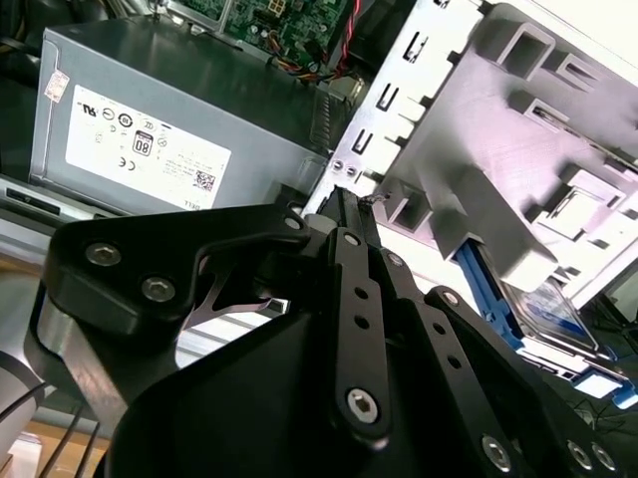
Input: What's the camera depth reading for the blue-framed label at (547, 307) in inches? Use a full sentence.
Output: The camera is separated from the blue-framed label at (547, 307) by 12.5 in.
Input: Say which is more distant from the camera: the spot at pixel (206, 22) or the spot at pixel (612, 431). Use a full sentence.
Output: Of the spot at pixel (206, 22) and the spot at pixel (612, 431), the one with the larger depth is the spot at pixel (612, 431).
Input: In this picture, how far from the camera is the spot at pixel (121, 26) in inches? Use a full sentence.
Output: The camera sees the spot at pixel (121, 26) at a depth of 8.6 in.
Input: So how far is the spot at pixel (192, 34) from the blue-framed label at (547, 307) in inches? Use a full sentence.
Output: The estimated distance from the blue-framed label at (547, 307) to the spot at pixel (192, 34) is 13.4 in.
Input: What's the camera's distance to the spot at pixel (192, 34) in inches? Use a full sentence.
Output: The estimated depth of the spot at pixel (192, 34) from the camera is 10.7 in.
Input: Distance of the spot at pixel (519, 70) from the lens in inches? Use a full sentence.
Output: The distance from the camera to the spot at pixel (519, 70) is 11.3 in.
